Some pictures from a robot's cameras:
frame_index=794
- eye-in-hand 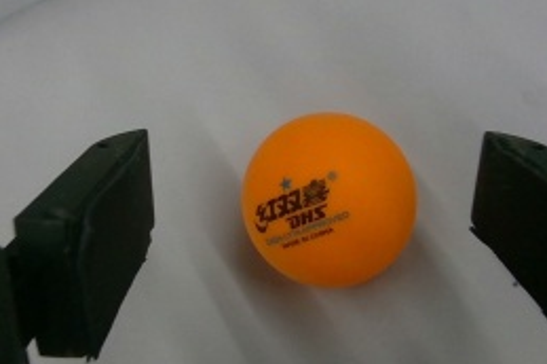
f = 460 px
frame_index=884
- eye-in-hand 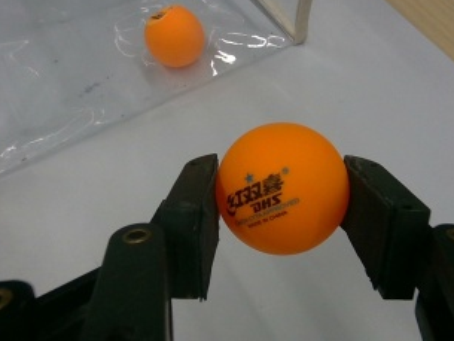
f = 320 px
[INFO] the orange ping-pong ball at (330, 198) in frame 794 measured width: 3.7 centimetres
